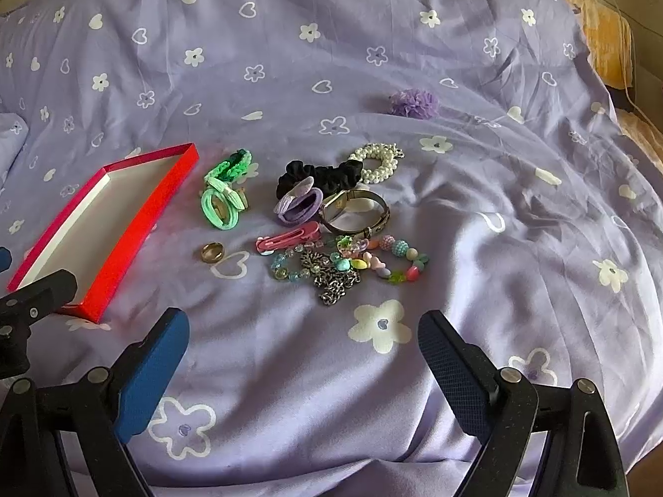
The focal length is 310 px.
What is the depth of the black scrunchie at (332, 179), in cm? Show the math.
Real size ≈ 8.4 cm
Opposite edges: (278, 180), (360, 176)
Size in pixels = √((360 − 278)² + (180 − 176)²) = 82 px
Distance = focal length × real size ÷ size in pixels = 310 × 8.4 ÷ 82 = 31.8 cm
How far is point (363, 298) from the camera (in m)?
0.21
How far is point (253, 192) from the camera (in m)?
0.34
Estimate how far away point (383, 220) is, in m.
0.27
